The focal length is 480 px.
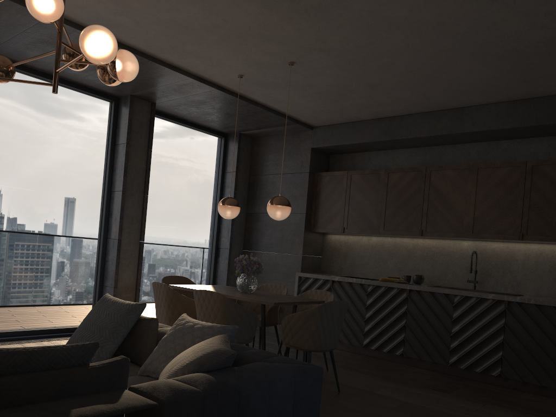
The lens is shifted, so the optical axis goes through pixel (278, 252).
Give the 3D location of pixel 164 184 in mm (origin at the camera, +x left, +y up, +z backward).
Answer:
(1599, 954, -6772)

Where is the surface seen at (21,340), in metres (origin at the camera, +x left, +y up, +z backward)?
(2.81, -0.97, -5.27)

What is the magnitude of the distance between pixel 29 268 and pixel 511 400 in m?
5.24

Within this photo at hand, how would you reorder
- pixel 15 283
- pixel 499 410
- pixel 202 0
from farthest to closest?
pixel 15 283 > pixel 499 410 > pixel 202 0

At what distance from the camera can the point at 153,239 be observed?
668 centimetres

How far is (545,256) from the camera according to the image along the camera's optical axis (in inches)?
210

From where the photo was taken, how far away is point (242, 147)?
7518 mm

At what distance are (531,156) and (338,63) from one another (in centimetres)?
258

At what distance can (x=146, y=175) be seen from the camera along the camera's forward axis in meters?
6.20

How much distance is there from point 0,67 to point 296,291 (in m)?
4.51

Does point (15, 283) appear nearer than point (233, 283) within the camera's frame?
Yes

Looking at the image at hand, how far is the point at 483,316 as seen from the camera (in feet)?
17.0

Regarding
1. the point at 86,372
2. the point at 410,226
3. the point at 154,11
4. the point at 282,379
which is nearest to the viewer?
the point at 86,372

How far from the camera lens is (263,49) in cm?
441

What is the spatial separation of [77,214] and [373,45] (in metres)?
3.90

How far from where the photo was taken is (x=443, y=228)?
5736 mm

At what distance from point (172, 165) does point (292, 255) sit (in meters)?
2.16

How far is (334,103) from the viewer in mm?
5803

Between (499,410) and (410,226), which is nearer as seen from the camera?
(499,410)

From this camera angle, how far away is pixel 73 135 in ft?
18.8

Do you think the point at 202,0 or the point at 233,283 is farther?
the point at 233,283

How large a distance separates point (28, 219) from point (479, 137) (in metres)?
5.28

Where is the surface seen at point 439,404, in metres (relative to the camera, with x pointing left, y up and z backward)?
(-1.40, -1.32, -4.17)
